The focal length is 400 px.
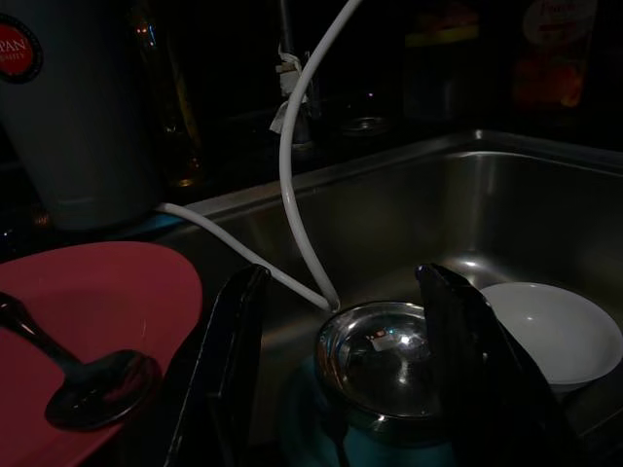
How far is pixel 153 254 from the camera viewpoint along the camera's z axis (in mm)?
251

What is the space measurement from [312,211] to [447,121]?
250mm

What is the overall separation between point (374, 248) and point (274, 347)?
172mm

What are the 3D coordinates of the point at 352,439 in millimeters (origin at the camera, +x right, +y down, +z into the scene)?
(36, 191, 358)

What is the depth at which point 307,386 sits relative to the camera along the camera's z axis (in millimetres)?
415

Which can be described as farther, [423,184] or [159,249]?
[423,184]

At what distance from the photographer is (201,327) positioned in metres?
0.08

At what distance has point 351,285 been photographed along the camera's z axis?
504 mm

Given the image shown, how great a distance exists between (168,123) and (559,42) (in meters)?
0.48

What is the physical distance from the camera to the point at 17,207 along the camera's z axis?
1.455 ft

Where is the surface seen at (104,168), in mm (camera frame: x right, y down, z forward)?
(-182, -52, 346)

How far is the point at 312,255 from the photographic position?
13.00 inches

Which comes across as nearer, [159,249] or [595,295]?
[159,249]

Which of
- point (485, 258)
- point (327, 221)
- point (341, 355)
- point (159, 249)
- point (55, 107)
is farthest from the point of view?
point (485, 258)

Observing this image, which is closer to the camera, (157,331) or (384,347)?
(157,331)

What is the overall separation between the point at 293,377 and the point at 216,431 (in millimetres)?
386

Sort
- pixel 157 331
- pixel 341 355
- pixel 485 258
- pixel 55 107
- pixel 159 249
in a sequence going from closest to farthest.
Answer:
pixel 157 331 → pixel 159 249 → pixel 55 107 → pixel 341 355 → pixel 485 258

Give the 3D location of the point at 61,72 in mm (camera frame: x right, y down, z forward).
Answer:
(-193, -120, 305)

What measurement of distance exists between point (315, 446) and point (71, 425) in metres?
0.26

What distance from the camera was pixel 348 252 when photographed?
1.614ft

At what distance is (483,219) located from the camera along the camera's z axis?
538mm

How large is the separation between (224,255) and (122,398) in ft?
0.95

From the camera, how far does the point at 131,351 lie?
0.564 feet
